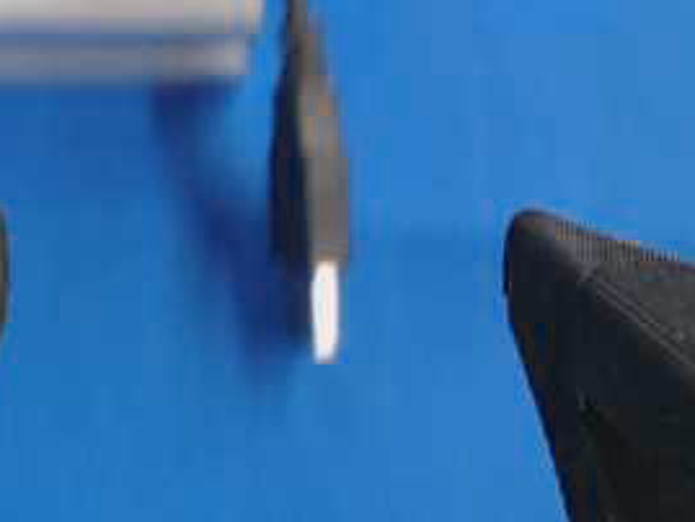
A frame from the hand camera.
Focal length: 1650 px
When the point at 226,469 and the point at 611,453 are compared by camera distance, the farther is the point at 226,469.
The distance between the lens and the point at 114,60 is 9.8 in.
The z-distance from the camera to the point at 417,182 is 10.5 in.
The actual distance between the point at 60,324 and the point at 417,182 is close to 2.4 in.
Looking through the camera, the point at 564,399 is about 5.5 in away.
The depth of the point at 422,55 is 10.8 in.
